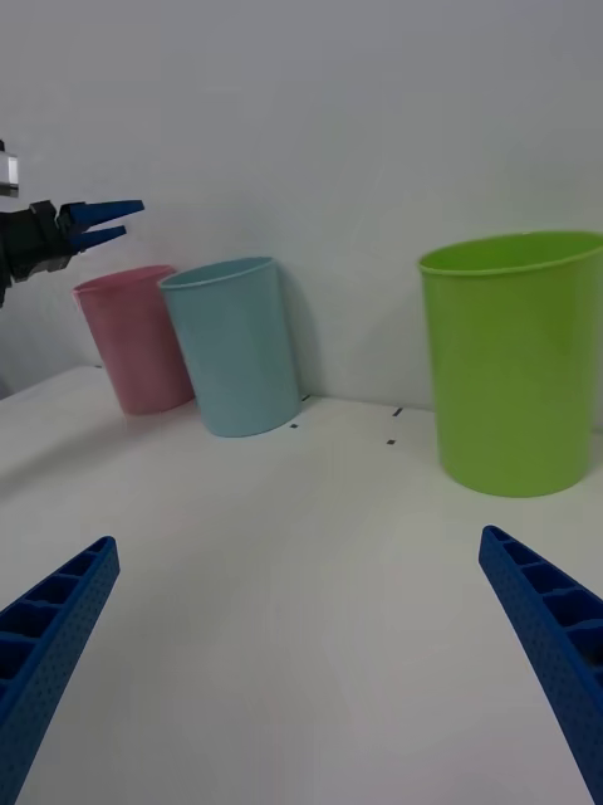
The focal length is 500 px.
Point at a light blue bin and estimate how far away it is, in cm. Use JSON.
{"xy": [240, 357], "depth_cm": 62.5}
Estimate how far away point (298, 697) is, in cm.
34.2
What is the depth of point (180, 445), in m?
0.694
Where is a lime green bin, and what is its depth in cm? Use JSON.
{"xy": [515, 365], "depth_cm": 39.7}
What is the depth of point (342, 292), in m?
0.640
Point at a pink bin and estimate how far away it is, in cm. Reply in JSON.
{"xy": [133, 340], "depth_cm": 74.0}
